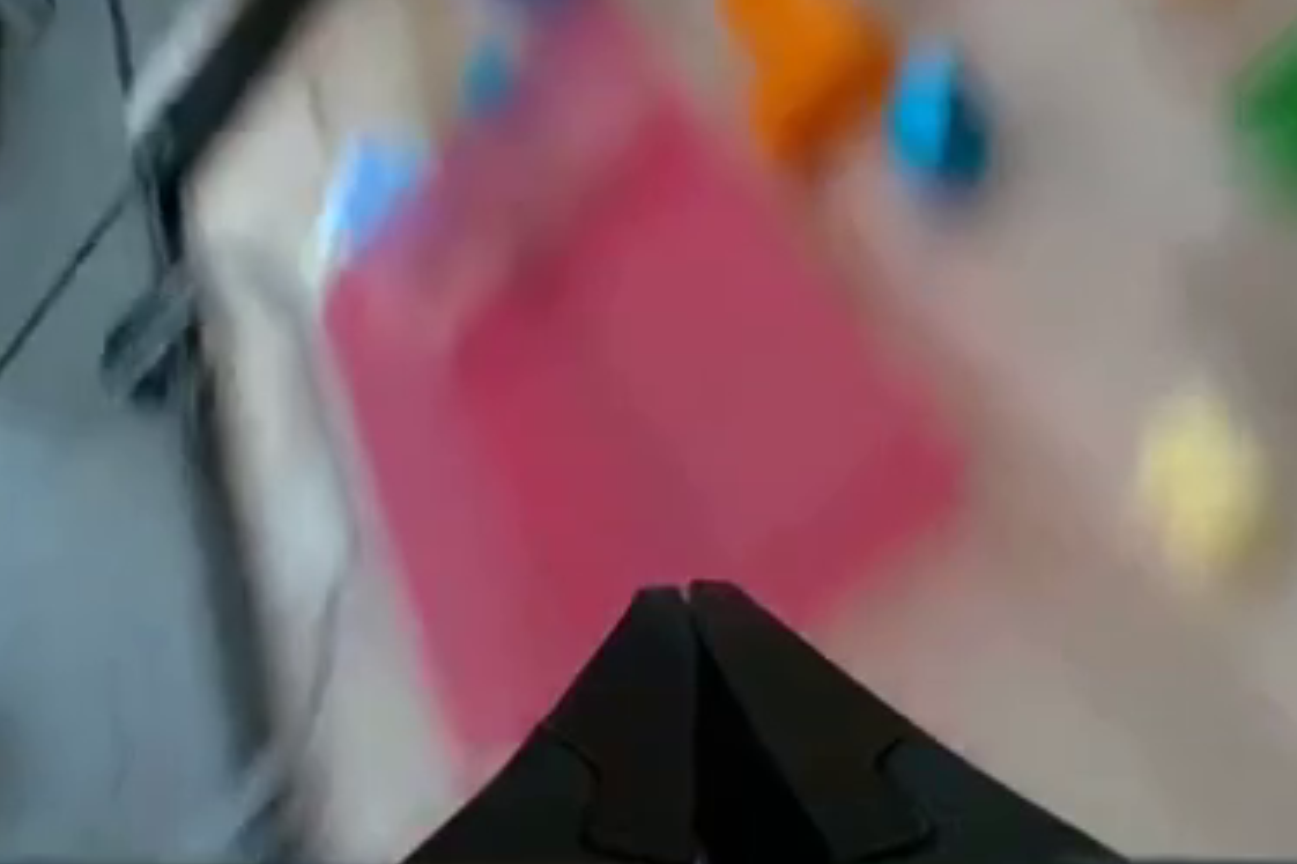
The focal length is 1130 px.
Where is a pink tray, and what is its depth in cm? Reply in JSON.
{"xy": [639, 425], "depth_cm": 44.3}
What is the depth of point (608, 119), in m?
0.484
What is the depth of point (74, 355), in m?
3.106
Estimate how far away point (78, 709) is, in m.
2.521
